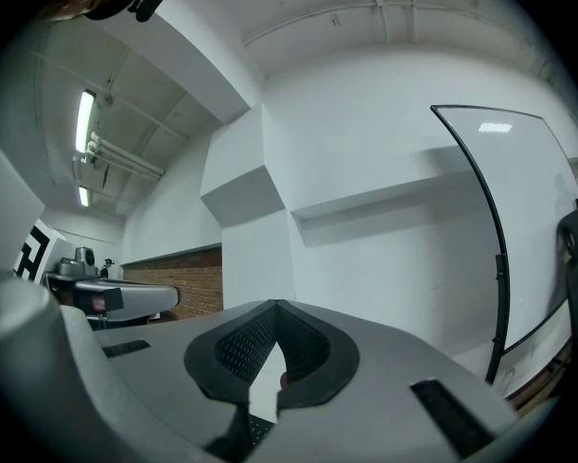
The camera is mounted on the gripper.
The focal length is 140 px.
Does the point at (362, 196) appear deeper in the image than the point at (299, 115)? No
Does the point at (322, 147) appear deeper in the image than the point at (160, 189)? No
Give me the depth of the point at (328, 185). Approximately 59.0 cm.
